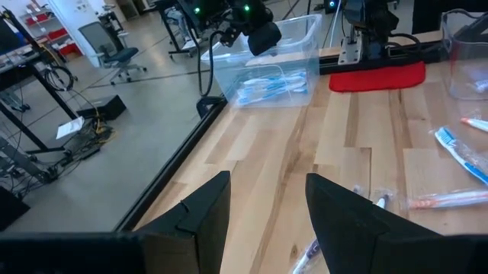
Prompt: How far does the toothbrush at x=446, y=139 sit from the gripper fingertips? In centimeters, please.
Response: 37.6 centimeters.

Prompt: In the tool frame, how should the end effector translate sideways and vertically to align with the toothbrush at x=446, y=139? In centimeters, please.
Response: 28.2 centimeters to the right, 6.7 centimeters down.

